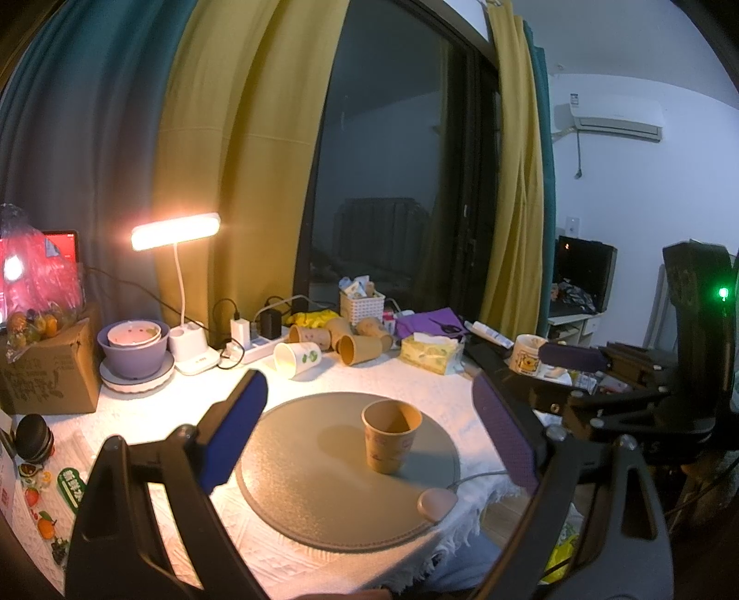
How far away does the round grey mat near x=324, y=480 sit from the point where this was shot? Tell me briefly.
Close to 11.8 in.
Camera distance of the brown paper cup near x=391, y=435? Tell me briefly.
11.4 in from the camera.
how far away is the spot at x=458, y=140 from the camera in this shot
Tell me briefly.
46.0 in from the camera.
If you measured from the camera, how much farther would the spot at x=419, y=89 be than the spot at x=275, y=230? Answer in a sentence.
The spot at x=419, y=89 is 13.2 in farther back.
Report the depth value at the spot at x=507, y=113. Tell me briefly.
Approximately 38.5 in.
depth from camera for the spot at x=390, y=233
Tell me briefly.
Close to 41.2 in.
Quick one: the spot at x=478, y=350 or the spot at x=392, y=458, which is farther out from the camera? Tell me briefly.
Looks like the spot at x=478, y=350.
